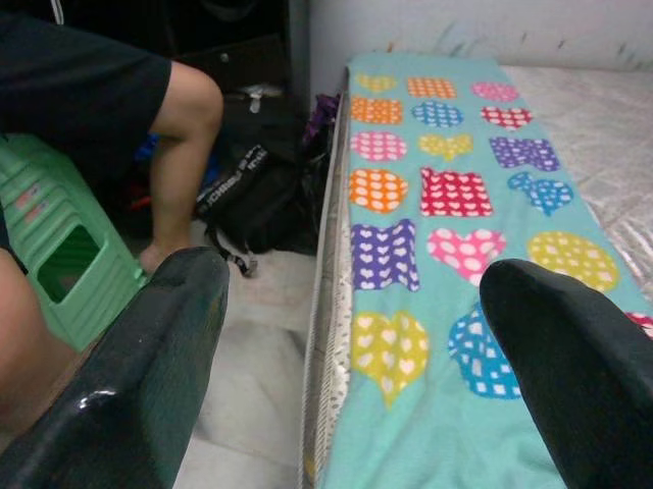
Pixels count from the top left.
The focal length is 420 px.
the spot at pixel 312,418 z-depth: 484 mm
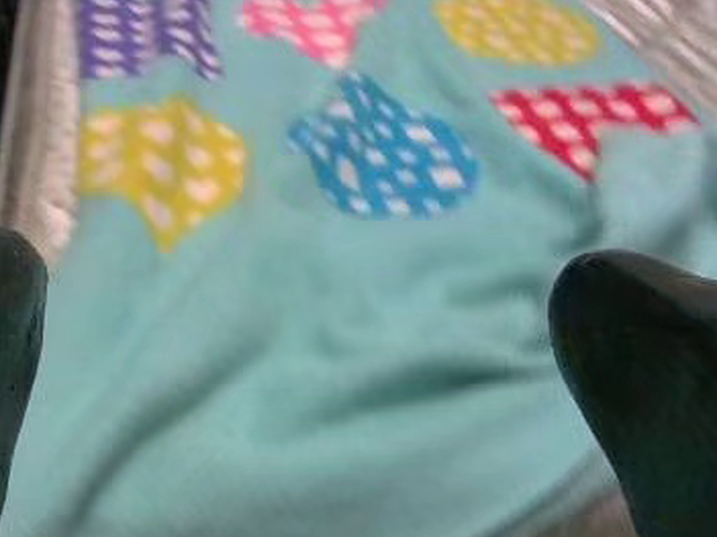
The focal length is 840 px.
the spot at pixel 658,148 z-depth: 453 mm
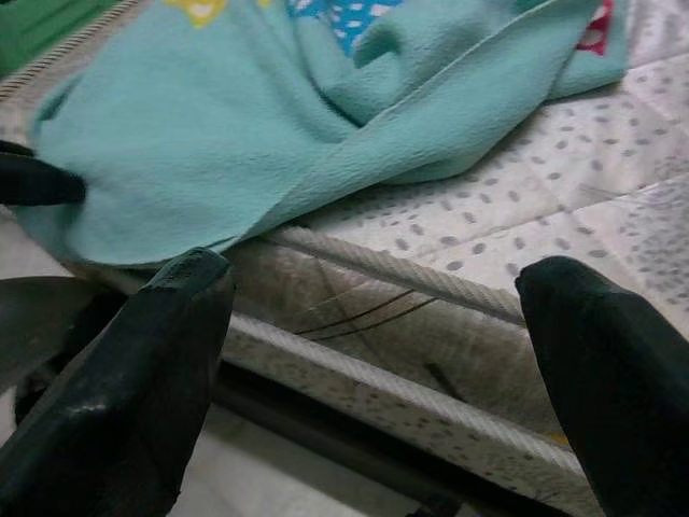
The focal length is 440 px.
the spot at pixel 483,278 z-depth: 218 mm
